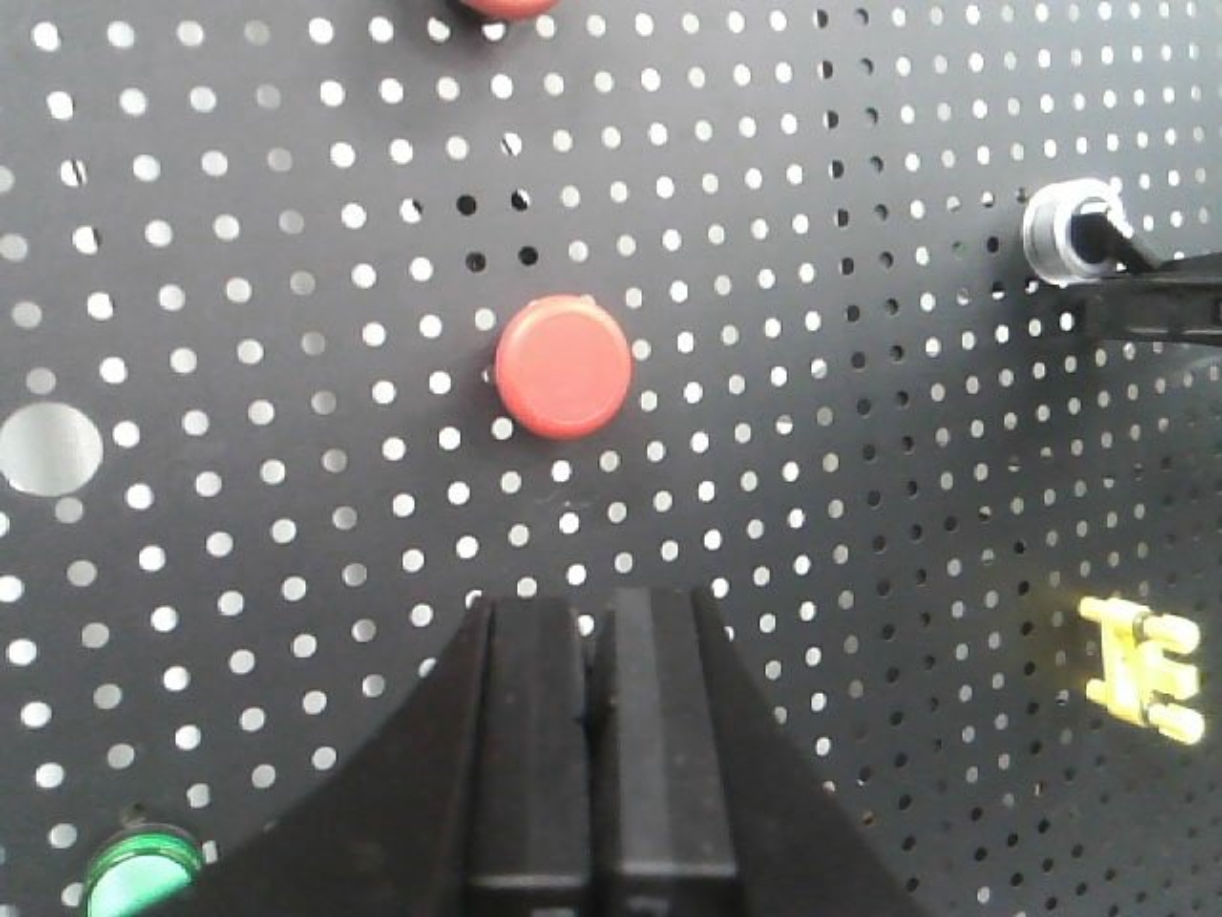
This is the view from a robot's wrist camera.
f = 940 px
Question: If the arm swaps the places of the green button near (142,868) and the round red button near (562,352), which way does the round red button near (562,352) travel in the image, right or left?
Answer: Left

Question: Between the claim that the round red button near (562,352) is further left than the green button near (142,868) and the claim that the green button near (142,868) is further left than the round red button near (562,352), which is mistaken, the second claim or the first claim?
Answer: The first claim

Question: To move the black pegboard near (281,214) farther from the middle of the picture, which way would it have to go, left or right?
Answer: Left

